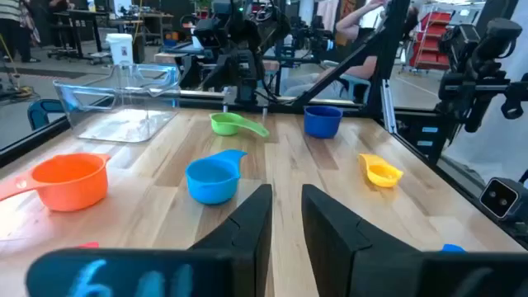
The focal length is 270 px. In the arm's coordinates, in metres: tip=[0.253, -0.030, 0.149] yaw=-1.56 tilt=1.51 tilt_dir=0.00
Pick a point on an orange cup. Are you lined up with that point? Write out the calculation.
Orange cup: pixel (63, 190)
Spot straight below the gripper: below the picture
Error right in the picture ≈ -0.244 m
Error up in the picture ≈ 0.175 m
Picture right, in the arm's axes = (cos(yaw), sin(yaw)) = (cos(-1.56), sin(-1.56)) = (0.011, -1.000)
Picture up, in the arm's axes = (-sin(yaw), cos(yaw)) = (1.000, 0.011)
Move = error right × picture right + error up × picture up = -0.244 × (0.011, -1.000) + 0.175 × (1.000, 0.011) = (0.172, 0.246) m
New position = tip + move = (0.253, -0.030) + (0.172, 0.246) = (0.425, 0.216) m
Length of the move = √(0.172² + 0.246²) = 0.300 m
Lined up (within 0.02 m)? 0.300 ≥ 0.02, so no
